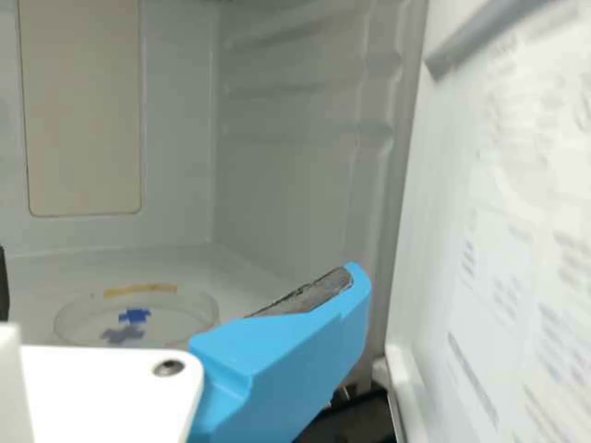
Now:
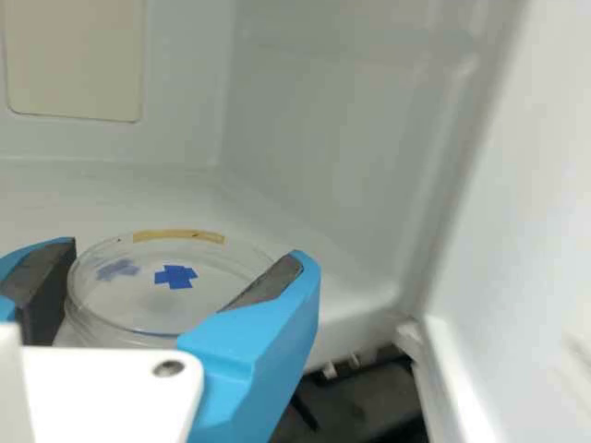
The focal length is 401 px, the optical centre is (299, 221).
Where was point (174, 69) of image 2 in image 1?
[168, 165]
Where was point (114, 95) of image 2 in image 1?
[118, 192]
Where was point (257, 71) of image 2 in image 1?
[237, 159]
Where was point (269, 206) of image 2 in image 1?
[256, 270]
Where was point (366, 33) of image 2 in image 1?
[315, 126]
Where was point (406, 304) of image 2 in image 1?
[376, 342]
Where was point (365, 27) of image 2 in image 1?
[314, 121]
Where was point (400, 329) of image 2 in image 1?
[375, 364]
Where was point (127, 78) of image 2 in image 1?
[129, 177]
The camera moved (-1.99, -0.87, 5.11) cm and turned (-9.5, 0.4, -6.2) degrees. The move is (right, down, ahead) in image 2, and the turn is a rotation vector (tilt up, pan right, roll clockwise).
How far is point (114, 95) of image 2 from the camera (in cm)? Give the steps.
Same point in image 1: (118, 192)
Lens distortion: small
Corrected for the turn = (118, 192) rotated by (9.5, -0.4, 6.2) degrees = (117, 103)
Shift in y = 103 - 95 = 8 px, too small to triangulate
Depth ≈ 35.9 cm
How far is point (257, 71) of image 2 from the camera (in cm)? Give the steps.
Same point in image 1: (237, 159)
Lens distortion: small
Corrected for the turn = (237, 159) rotated by (9.5, -0.4, 6.2) degrees = (243, 82)
Shift in x = 243 - 257 = -14 px
Pixels from centre = 243 - 299 = -56 px
Depth = (focal length · move right - pixels from centre · move ahead) / shift = (401 · (-1.99) - (-56) · 5.11) / (-14) = (-797.99 - (-286.16)) / (-14) = -511.83 / (-14) = 36.6 cm
